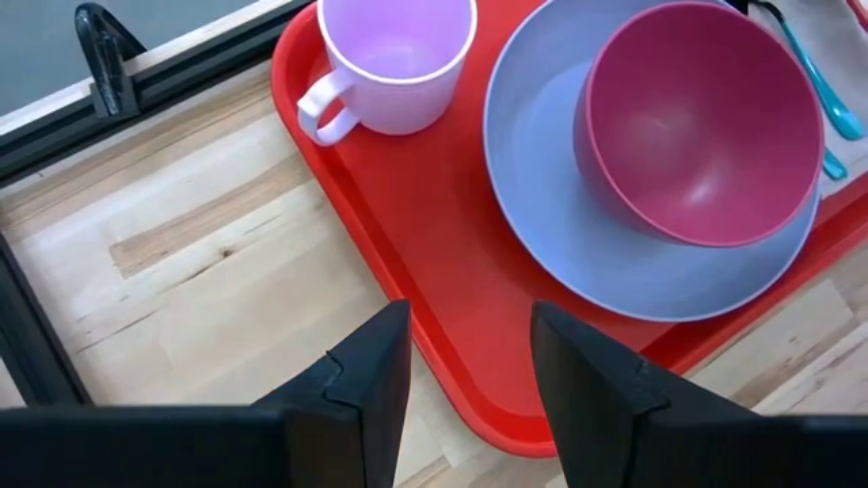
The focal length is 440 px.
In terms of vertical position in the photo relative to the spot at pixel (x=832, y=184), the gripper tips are further down.
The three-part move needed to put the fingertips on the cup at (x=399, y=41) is 3.8 centimeters to the left, 8.7 centimeters up and 24.5 centimeters forward.
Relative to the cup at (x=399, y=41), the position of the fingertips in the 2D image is lower.
